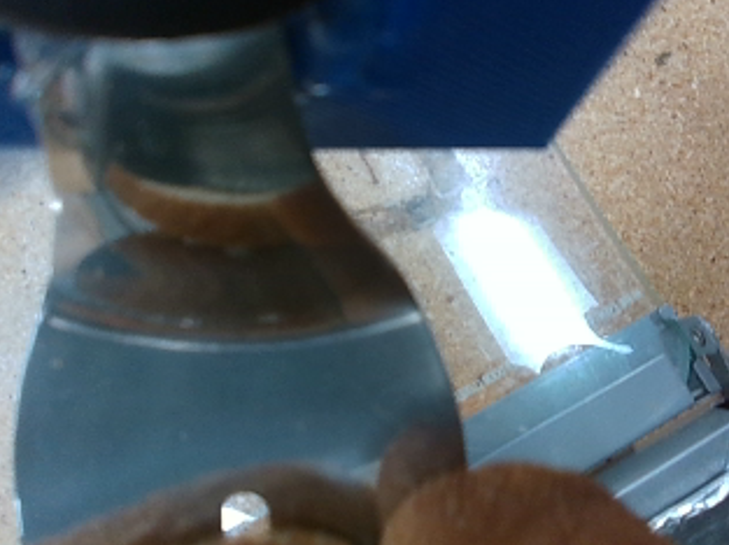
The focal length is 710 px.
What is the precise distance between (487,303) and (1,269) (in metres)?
0.154

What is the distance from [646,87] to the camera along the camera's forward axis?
24.8 centimetres

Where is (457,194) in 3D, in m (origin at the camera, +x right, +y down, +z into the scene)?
(0.031, -0.026, 0.239)

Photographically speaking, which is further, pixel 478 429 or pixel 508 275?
pixel 508 275

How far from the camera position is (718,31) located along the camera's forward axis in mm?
252

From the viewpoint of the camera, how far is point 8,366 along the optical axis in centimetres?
22.1

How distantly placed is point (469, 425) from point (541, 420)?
0.017 meters

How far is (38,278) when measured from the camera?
225 millimetres

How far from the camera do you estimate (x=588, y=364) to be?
0.558 ft

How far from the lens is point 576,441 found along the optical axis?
163 millimetres

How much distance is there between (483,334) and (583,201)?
0.057 m

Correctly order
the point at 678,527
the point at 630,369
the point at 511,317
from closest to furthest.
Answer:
1. the point at 678,527
2. the point at 630,369
3. the point at 511,317

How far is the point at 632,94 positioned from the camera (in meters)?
0.247

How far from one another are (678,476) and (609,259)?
0.104m

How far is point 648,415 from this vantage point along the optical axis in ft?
0.536

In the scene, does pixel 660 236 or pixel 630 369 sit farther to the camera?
pixel 660 236

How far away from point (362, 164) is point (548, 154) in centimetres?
6.4

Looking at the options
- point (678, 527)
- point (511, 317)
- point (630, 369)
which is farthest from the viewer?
point (511, 317)

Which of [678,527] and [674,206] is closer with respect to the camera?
[678,527]

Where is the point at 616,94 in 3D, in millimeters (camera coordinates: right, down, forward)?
(87, -62, 247)

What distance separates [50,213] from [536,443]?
16.3 cm

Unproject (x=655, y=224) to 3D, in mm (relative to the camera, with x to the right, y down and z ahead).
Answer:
(100, -16, 244)

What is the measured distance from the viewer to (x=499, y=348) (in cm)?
23.5
